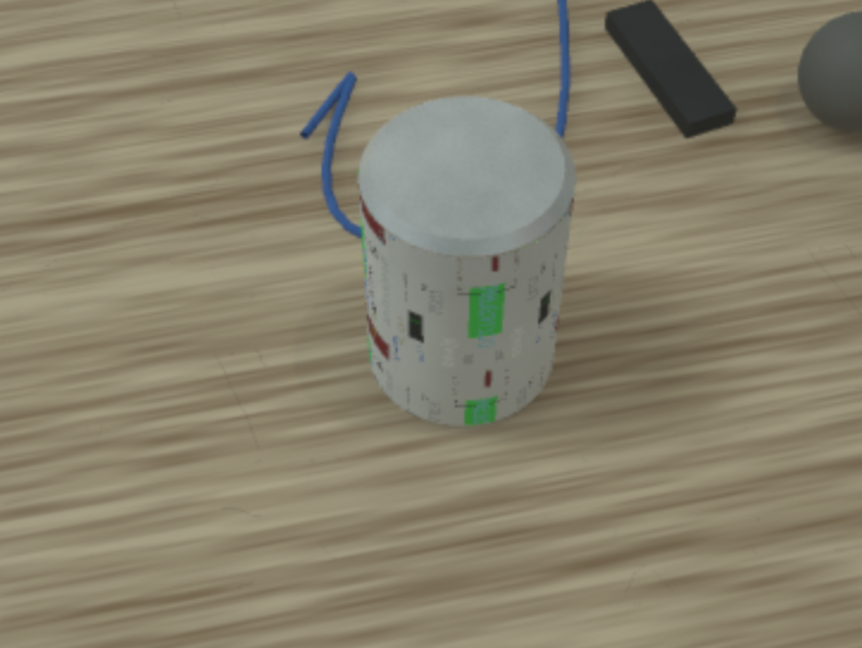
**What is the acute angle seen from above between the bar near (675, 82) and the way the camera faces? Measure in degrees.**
Approx. 23 deg.

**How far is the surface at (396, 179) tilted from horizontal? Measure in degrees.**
Approx. 0 deg.

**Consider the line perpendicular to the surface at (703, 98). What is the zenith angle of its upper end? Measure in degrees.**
Approx. 0 deg.

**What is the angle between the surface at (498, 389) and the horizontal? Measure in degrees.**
Approx. 90 deg.

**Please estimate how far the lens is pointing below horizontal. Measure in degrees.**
Approx. 53 deg.

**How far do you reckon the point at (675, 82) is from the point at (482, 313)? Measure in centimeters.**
Approx. 21.7 cm.

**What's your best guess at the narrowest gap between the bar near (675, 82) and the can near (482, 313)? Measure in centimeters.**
Approx. 12.2 cm.

